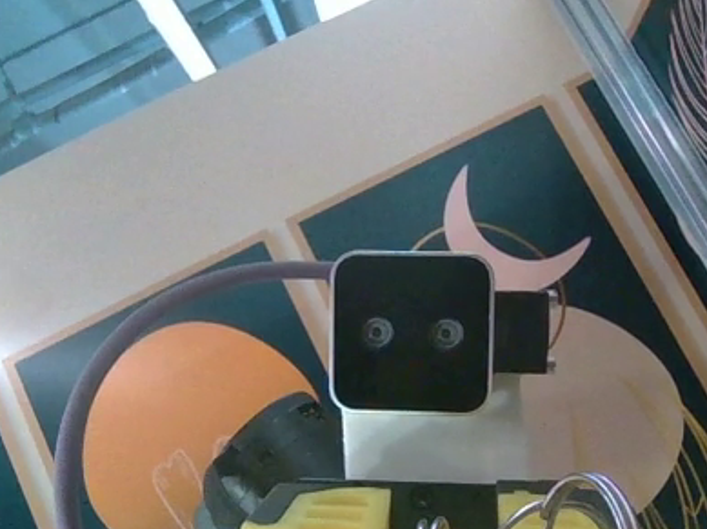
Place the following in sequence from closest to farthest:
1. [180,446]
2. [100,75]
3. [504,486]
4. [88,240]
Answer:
[504,486], [180,446], [88,240], [100,75]

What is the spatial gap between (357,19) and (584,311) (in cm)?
42.4

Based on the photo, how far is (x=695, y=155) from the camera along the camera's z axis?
2.458ft

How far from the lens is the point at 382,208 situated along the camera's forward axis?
0.808 metres

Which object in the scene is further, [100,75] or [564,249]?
[100,75]

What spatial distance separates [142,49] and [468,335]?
313.3 centimetres

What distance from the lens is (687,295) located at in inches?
29.48

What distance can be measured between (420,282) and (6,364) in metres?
0.749

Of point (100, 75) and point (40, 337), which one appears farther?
point (100, 75)

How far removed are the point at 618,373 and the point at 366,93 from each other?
420 mm

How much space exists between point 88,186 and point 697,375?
703 mm

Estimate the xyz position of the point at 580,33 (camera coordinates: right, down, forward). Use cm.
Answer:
(25.8, -26.1, 81.5)

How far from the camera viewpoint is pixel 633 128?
0.787 metres

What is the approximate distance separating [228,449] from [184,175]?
614 mm

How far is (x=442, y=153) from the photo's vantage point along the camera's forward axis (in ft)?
2.671

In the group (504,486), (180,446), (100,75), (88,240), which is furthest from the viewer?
(100,75)

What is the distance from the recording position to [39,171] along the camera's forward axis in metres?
0.853

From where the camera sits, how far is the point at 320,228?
2.654 ft

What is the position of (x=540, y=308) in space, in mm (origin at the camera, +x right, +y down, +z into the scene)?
(49, 11, 186)

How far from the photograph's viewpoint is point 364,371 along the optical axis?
18.7 centimetres

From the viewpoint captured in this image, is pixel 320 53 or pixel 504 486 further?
pixel 320 53

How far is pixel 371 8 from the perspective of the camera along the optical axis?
0.857 m

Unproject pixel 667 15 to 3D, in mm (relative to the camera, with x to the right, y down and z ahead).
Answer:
(306, -242, 694)
